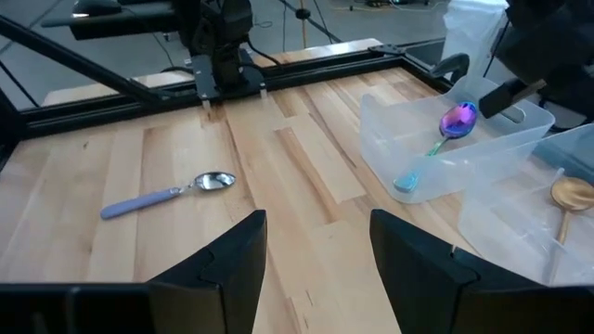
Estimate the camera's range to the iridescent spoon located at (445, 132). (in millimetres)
Its depth is about 419mm.
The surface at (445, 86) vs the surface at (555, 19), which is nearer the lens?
That would be the surface at (555, 19).
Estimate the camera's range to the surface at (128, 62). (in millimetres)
Looks like 2323mm.
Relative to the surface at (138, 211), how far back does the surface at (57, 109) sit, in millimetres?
The gap is 157mm.
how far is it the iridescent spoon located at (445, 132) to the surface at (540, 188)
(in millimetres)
About 131mm.
